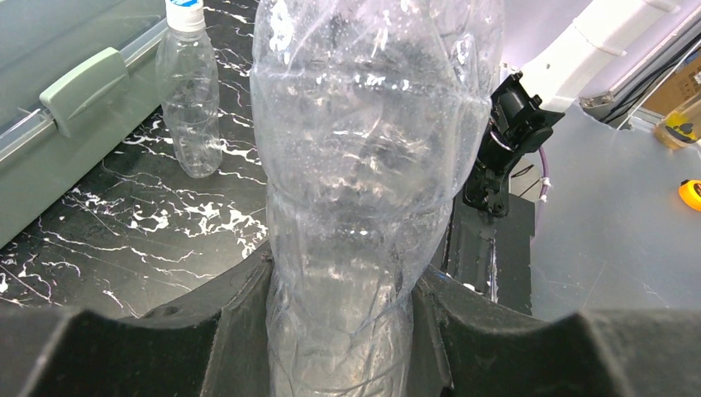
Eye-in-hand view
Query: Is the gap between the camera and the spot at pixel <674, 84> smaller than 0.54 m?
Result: No
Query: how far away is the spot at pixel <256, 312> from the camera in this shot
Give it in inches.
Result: Approx. 3.8 in
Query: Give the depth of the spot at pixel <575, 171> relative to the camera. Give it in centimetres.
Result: Approx. 62.1 cm
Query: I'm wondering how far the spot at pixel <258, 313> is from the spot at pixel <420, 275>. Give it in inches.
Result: Approx. 1.8 in
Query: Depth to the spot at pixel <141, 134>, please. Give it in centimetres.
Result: Approx. 46.9 cm
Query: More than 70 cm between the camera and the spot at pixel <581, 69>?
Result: No
